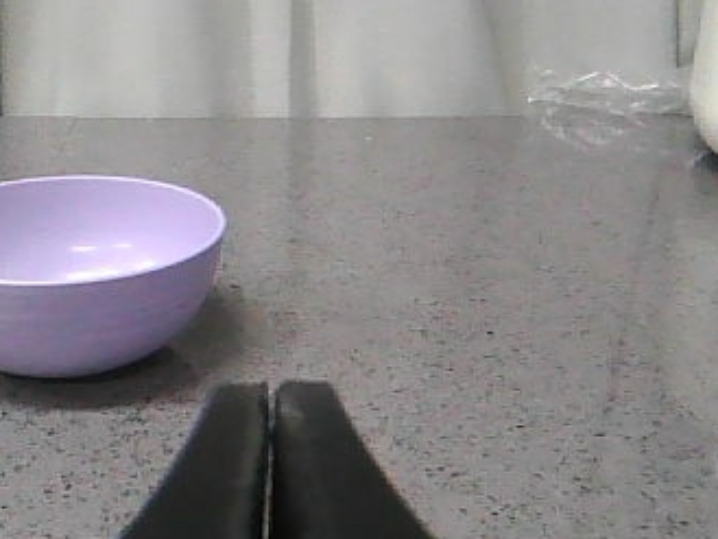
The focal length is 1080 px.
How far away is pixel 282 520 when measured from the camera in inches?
3.79

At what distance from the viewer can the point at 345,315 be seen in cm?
51.0

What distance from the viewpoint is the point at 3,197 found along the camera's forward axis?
1.584 feet

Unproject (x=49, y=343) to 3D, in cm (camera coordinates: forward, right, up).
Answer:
(39.5, -11.4, -2.8)

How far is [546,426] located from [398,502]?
33.8 centimetres

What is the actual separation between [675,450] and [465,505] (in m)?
0.089

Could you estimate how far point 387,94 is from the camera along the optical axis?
89.6cm

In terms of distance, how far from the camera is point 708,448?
413mm

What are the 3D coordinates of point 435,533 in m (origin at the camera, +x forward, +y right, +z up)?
(0.355, 0.024, -0.084)

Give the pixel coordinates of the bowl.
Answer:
[60,271]

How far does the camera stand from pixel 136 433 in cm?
40.2

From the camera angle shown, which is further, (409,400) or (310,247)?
(310,247)

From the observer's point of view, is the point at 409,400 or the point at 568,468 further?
the point at 409,400

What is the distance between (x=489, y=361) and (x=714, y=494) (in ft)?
0.374

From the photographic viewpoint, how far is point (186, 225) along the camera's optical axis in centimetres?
47.9

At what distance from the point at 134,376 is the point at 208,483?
0.358m

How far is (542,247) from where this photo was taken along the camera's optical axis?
1.996 feet

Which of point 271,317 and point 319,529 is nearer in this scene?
point 319,529
